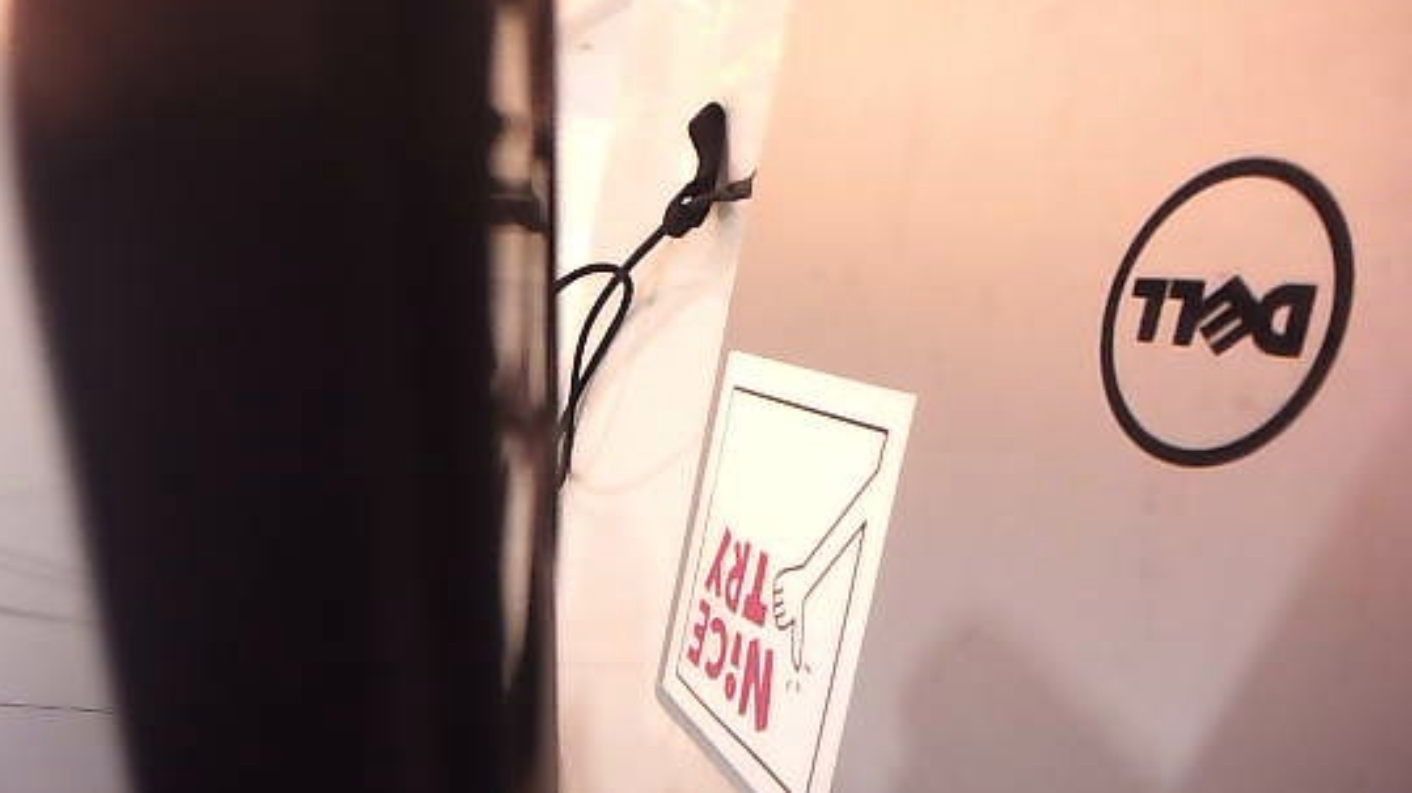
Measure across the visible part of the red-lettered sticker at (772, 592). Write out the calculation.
Real size ≈ 9.2 cm
Opposite edges: (733, 775), (821, 373)
Apparent size = sqrt((821 - 733)^2 + (775 - 373)^2) = 412 px
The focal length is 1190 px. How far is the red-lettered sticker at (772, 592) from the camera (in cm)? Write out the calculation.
Distance = focal length * real size / apparent size = 1190 * 9.2 / 412 = 26.6 cm
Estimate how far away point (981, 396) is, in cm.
19.9
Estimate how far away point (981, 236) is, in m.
0.207
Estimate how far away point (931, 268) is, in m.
0.220
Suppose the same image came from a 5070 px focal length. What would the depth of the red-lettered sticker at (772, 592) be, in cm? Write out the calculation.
Distance = focal length * real size / apparent size = 5070 * 9.2 / 412 = 113.2 cm
